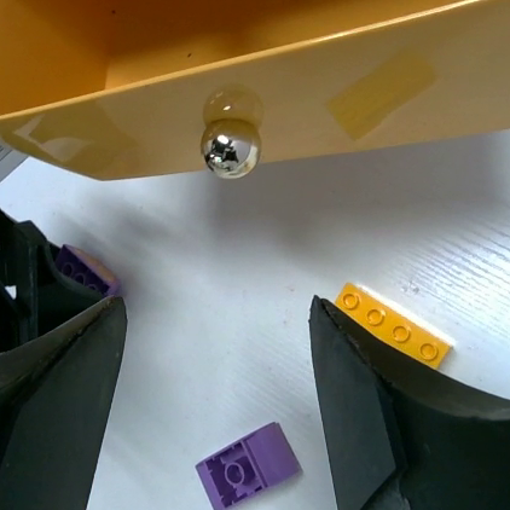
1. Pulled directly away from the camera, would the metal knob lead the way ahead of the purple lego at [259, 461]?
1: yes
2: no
2
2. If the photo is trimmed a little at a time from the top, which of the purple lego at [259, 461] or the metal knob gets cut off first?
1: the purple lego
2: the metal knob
2
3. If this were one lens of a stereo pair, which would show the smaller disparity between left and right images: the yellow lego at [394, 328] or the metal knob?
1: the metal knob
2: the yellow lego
2
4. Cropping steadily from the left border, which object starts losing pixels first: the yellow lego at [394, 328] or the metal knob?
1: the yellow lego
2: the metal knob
2
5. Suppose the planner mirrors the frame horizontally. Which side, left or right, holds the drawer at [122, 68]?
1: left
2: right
2
